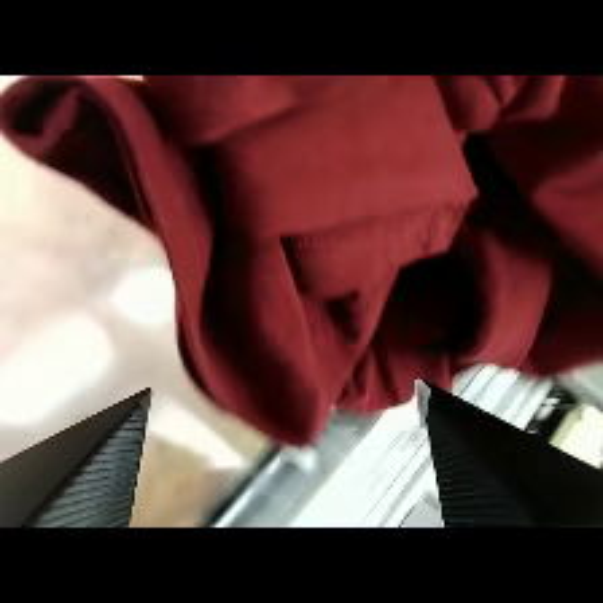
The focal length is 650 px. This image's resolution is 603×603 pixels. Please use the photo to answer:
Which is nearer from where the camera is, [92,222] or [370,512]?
[92,222]

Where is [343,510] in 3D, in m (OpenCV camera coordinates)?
(0.037, 0.117, 0.380)

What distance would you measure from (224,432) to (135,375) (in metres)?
0.06

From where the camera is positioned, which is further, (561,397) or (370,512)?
(561,397)

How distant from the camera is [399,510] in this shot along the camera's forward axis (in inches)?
17.40

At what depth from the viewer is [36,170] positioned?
0.17 m

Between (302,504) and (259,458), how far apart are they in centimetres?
5.6

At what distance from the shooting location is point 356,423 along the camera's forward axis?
1.155 feet

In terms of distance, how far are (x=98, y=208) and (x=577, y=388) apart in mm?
434

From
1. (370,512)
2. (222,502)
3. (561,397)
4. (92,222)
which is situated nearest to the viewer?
(92,222)

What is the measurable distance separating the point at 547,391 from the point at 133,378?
0.54 meters

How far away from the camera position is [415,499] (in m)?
0.45

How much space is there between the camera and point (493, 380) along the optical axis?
0.49m

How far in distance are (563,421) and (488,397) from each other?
355 mm

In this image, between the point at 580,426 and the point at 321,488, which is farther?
the point at 580,426

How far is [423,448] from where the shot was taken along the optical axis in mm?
443

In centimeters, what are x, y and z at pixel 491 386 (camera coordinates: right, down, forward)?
(16.0, 5.7, 49.3)

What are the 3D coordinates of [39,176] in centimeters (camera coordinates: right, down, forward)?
(-6.4, -3.6, 17.1)

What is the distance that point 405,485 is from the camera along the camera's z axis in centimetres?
44.3

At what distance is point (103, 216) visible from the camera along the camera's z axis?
0.628ft

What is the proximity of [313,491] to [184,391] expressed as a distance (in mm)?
130

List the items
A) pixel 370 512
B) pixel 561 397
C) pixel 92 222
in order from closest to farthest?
pixel 92 222 < pixel 370 512 < pixel 561 397

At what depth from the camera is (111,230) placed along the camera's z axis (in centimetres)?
19.6
